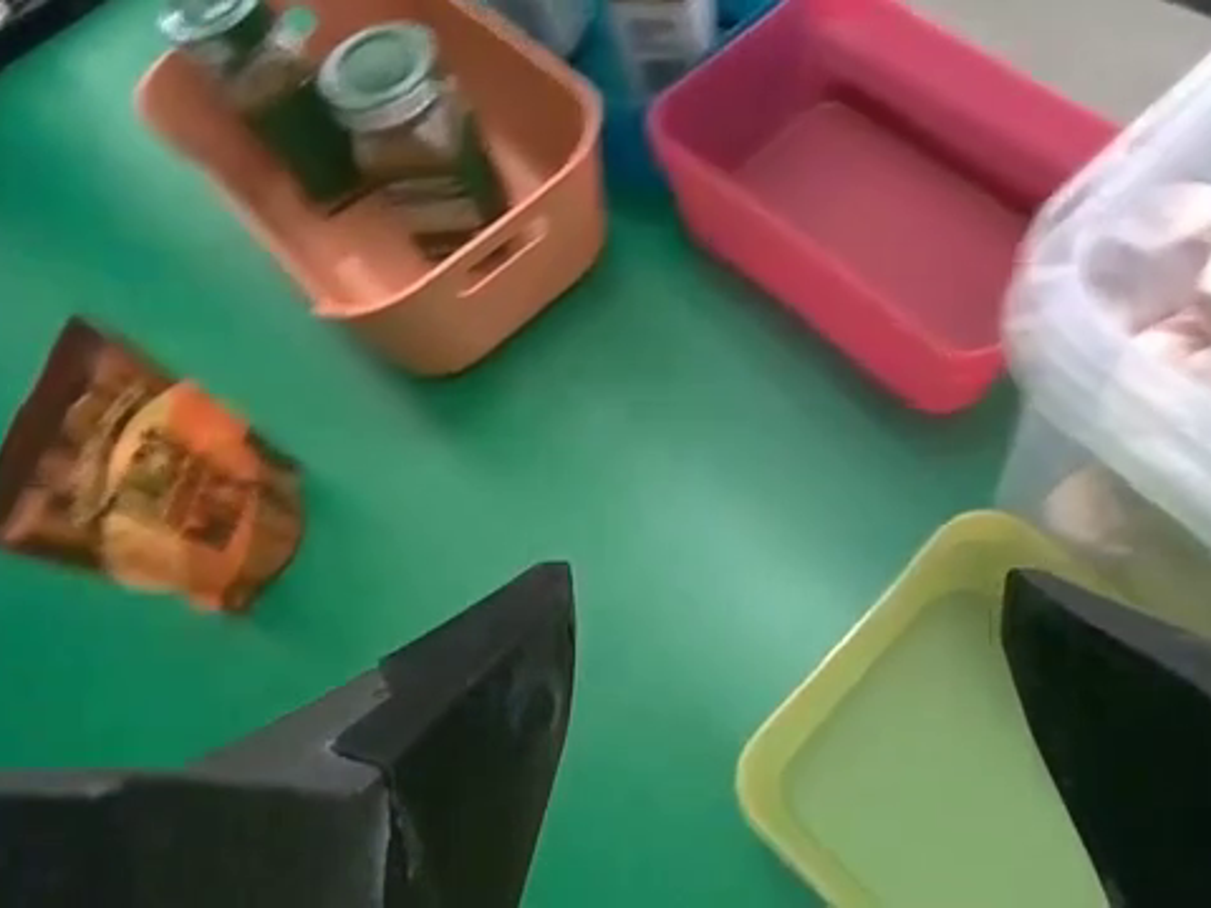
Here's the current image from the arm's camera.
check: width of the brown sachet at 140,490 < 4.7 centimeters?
No
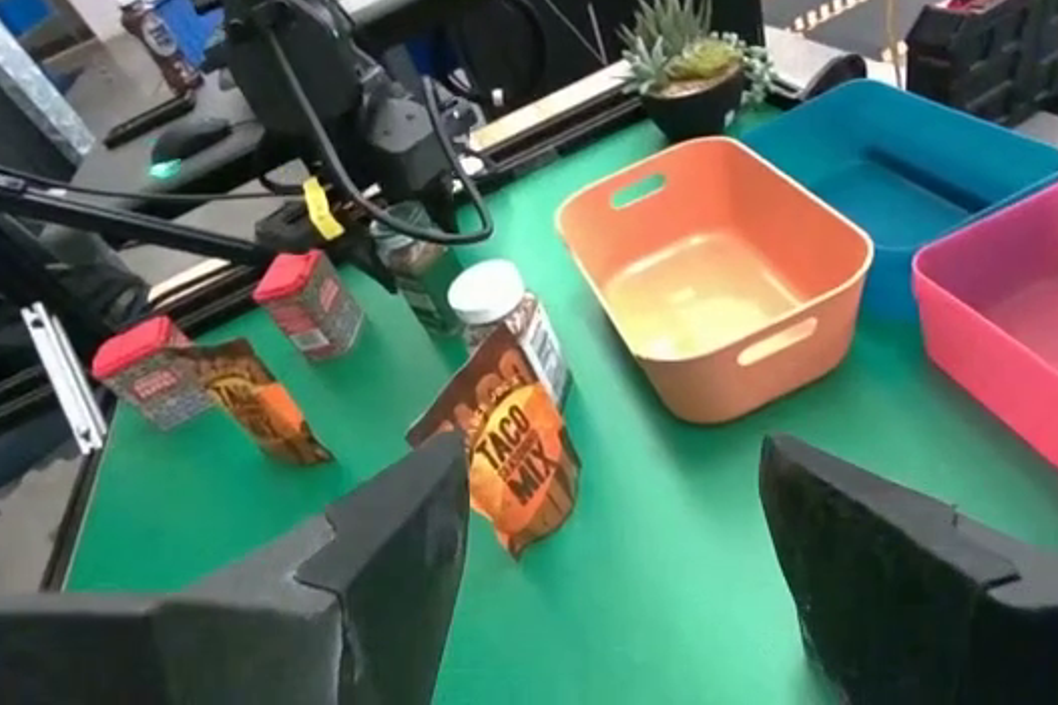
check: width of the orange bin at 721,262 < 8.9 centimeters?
No
